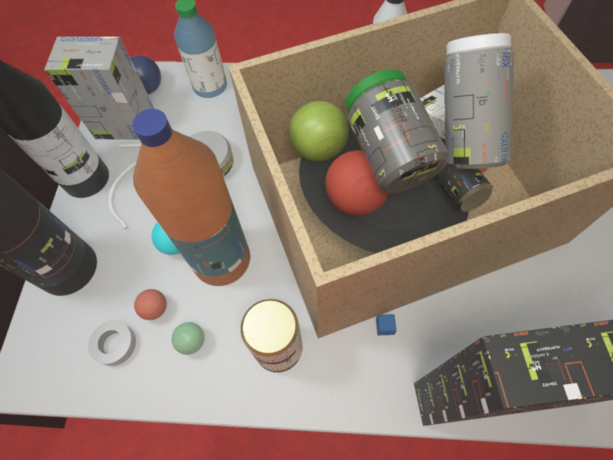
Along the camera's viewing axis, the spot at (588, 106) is 21 inches out.
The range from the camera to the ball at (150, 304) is 23 inches.
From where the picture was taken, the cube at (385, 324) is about 23 inches away.
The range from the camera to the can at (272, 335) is 19 inches.
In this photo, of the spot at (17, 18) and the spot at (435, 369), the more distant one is the spot at (17, 18).
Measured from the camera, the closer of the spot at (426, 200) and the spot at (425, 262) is the spot at (425, 262).
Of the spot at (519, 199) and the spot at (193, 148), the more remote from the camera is the spot at (519, 199).
